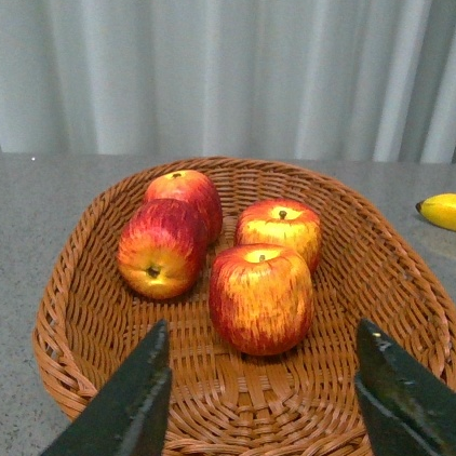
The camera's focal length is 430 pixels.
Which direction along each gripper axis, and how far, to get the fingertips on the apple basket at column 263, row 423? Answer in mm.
Right: 18 mm, then down: 142 mm, then forward: 78 mm
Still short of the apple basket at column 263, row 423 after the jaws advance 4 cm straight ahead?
Yes
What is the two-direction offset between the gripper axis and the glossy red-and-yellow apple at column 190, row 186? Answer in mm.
Left: 29 mm, then down: 76 mm
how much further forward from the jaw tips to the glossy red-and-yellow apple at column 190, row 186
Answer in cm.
Around 25.8 cm
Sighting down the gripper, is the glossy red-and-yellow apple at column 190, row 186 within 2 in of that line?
No
